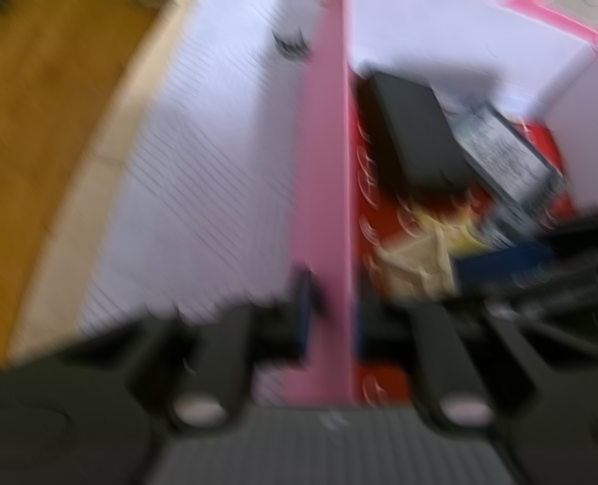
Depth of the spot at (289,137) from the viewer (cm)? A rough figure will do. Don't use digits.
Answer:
twenty-eight centimetres
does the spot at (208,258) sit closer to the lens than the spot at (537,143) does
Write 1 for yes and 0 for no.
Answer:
1
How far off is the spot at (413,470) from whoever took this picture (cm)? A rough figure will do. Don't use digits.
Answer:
five centimetres
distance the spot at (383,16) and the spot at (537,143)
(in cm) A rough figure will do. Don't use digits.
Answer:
fifteen centimetres
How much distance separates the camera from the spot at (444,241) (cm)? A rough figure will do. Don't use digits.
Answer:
twenty-one centimetres
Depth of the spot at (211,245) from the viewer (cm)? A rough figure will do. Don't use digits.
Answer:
twenty-four centimetres
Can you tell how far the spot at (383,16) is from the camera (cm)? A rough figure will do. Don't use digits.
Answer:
twenty-seven centimetres
